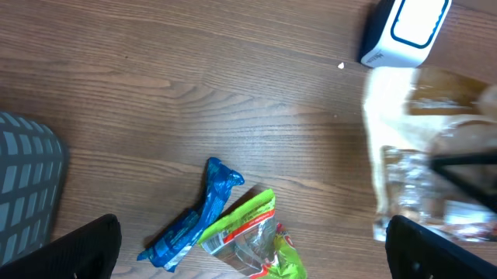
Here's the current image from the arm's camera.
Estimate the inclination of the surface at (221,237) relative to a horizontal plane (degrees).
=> 46 degrees.
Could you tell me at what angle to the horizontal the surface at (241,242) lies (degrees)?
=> 26 degrees.
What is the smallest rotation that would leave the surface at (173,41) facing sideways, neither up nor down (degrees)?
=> 90 degrees.
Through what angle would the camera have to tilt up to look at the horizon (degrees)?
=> 80 degrees.
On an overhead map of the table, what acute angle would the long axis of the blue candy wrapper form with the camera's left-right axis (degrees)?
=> 54 degrees.
